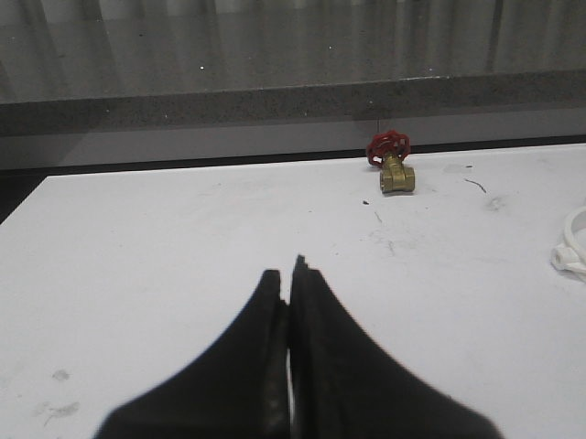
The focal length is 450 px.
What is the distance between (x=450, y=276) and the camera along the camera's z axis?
0.368 meters

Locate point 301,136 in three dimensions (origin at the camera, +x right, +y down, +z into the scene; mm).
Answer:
(10, -79, 563)

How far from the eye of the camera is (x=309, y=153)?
1.894ft

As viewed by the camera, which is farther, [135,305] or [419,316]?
[135,305]

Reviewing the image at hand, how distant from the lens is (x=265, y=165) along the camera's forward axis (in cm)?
57.1

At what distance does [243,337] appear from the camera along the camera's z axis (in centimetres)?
8.5

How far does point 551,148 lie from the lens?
22.33 inches

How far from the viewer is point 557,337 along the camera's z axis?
12.12 inches

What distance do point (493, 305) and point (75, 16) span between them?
1.145 m

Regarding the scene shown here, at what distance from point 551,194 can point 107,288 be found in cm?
44.2

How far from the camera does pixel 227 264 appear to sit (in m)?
0.397

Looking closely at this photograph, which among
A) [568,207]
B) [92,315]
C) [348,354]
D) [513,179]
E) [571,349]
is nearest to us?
[348,354]

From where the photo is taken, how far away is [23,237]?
1.487ft

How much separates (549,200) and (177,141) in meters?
0.427

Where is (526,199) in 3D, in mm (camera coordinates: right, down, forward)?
(240, 1, 465)

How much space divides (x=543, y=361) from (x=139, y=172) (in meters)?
0.473

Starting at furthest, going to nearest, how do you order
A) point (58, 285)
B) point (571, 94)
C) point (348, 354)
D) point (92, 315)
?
1. point (571, 94)
2. point (58, 285)
3. point (92, 315)
4. point (348, 354)

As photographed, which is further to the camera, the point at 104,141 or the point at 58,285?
the point at 104,141

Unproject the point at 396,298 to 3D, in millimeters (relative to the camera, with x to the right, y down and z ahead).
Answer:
(80, 77, 349)

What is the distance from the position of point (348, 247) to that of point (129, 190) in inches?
10.88

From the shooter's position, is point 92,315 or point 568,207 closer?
point 92,315

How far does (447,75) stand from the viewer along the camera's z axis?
1.743 feet

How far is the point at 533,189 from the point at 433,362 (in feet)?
0.902
